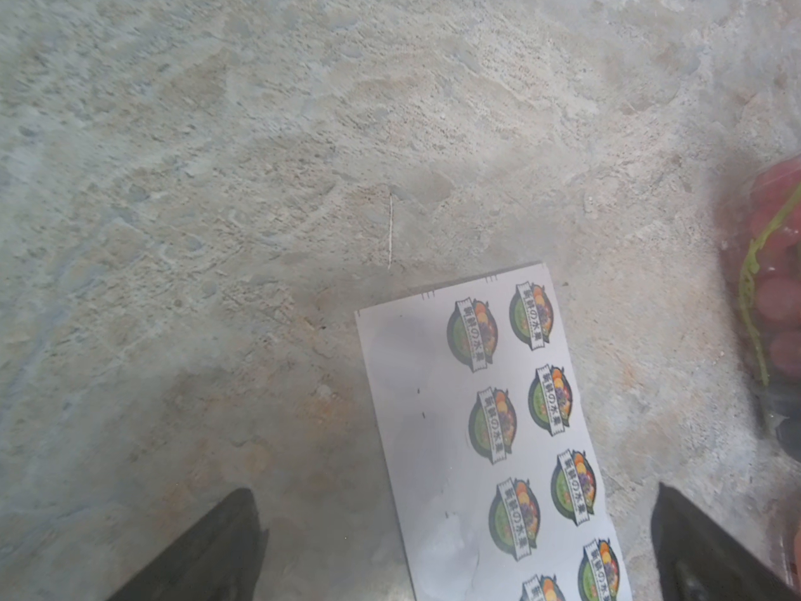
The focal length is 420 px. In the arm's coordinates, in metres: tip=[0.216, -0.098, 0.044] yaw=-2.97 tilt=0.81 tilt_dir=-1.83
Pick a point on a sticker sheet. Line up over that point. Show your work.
Sticker sheet: pixel (493, 438)
Where the gripper would land: (409, 468)
Gap right in the picture ~ 0.028 m
Gap up in the picture ~ 0.006 m
Picture right, in the arm's axes = (cos(yaw), sin(yaw)) = (cos(-2.97), sin(-2.97)) = (-0.985, -0.171)
Picture up, in the arm's axes = (-sin(yaw), cos(yaw)) = (0.171, -0.985)
Move = gap right * picture right + gap up * picture up = 0.028 * (-0.985, -0.171) + 0.006 * (0.171, -0.985) = (-0.027, -0.011) m
New position = tip + move = (0.216, -0.098) + (-0.027, -0.011) = (0.189, -0.109) m
Distance to move = sqrt((-0.027)**2 + (-0.011)**2) = 0.029 m
Lined up before the move (within 0.02 m)? 0.029 >= 0.02, so no
